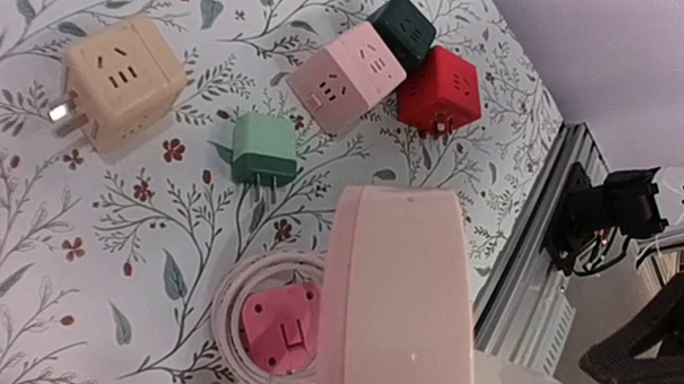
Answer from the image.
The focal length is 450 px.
If the pink cube plug seen at (347, 76) and the beige cube seen at (125, 76) were packed into a tray keeping their left-to-right order from the photo, which end would the pink cube plug seen at (347, 76) go in, left or right?
=> Right.
If the beige cube seen at (125, 76) were turned to face toward the green plug seen at (263, 138), which way would it face in the image, right or left?
=> Right.
If the beige cube seen at (125, 76) and the pink cube plug seen at (347, 76) were slid sideways until both sat on one line of sight from the camera, which would block the view of the other, the beige cube seen at (125, 76) or the pink cube plug seen at (347, 76)?
=> The beige cube.
